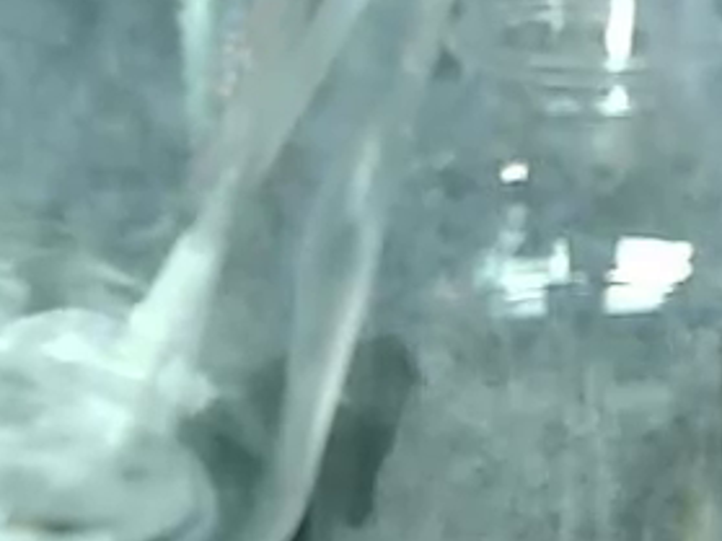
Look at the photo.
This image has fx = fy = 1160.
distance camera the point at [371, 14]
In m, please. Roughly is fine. approximately 0.11 meters
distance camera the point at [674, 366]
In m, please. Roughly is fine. approximately 0.12 meters
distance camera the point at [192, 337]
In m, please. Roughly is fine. approximately 0.13 meters
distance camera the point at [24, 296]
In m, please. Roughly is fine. approximately 0.13 meters
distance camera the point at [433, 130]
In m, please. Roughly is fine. approximately 0.12 meters
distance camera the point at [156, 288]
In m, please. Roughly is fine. approximately 0.12 meters
